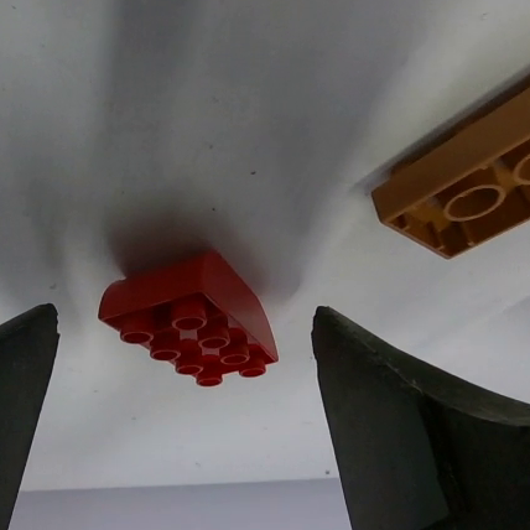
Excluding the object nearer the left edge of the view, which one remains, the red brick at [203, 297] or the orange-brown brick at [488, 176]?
The orange-brown brick

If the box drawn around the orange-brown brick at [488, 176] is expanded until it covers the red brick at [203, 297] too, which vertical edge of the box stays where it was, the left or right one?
Right

